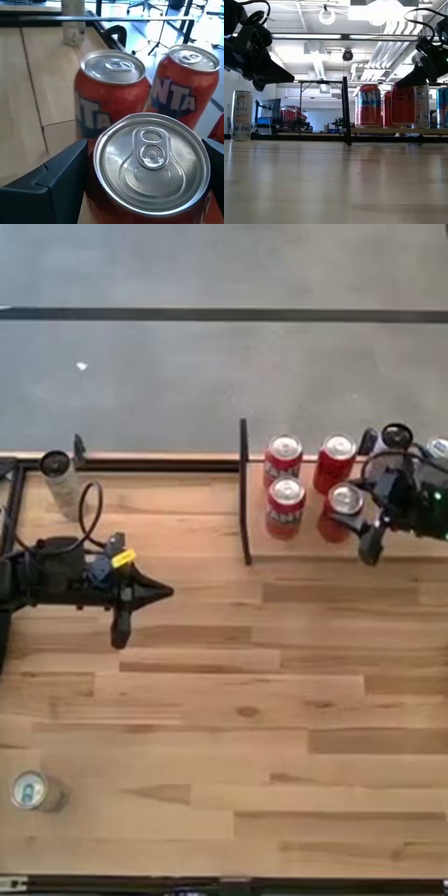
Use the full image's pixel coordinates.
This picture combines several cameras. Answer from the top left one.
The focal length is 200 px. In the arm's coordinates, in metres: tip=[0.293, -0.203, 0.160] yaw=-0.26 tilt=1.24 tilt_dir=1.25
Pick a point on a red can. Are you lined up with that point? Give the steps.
Red can: pixel (149, 158)
Where the gripper would land if it went straight down: (150, 146)
Error right in the picture ≈ -0.004 m
Error up in the picture ≈ -0.016 m
Picture right, in the arm's axes = (cos(yaw), sin(yaw)) = (cos(-0.26), sin(-0.26)) = (0.966, -0.257)
Picture up, in the arm's axes = (-sin(yaw), cos(yaw)) = (0.257, 0.966)
Move = error right × picture right + error up × picture up = -0.004 × (0.966, -0.257) + (-0.016) × (0.257, 0.966) = (-0.008, -0.014) m
New position = tip + move = (0.293, -0.203) + (-0.008, -0.014) = (0.285, -0.217) m
Length of the move = √((-0.008)² + (-0.014)²) = 0.016 m
Lined up (within 0.02 m)? 0.016 < 0.02, so yes
